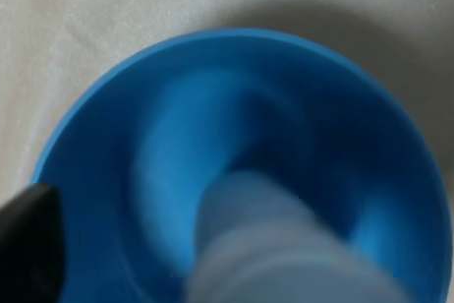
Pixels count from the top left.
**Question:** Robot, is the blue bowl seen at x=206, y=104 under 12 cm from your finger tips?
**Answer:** yep

